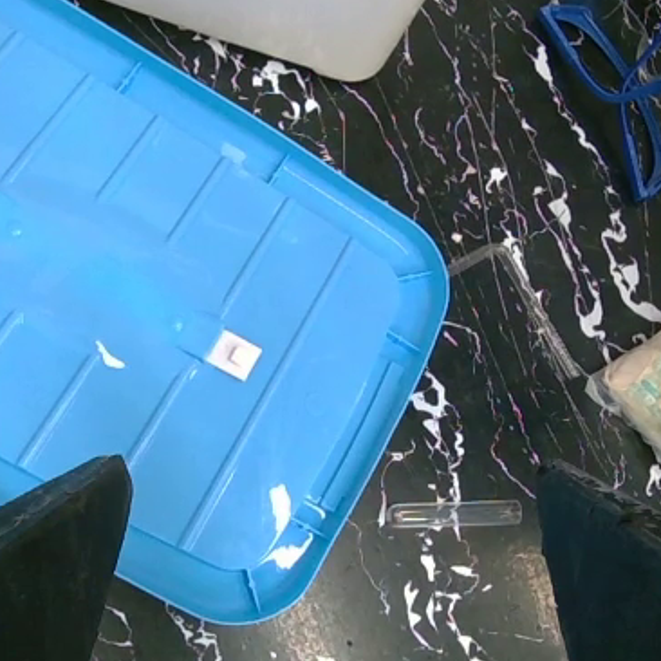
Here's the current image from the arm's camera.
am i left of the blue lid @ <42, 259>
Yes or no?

No.

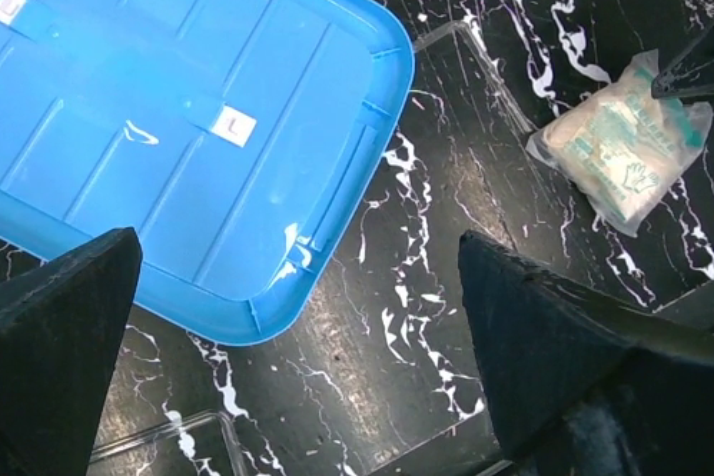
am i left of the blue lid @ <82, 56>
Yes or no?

No.

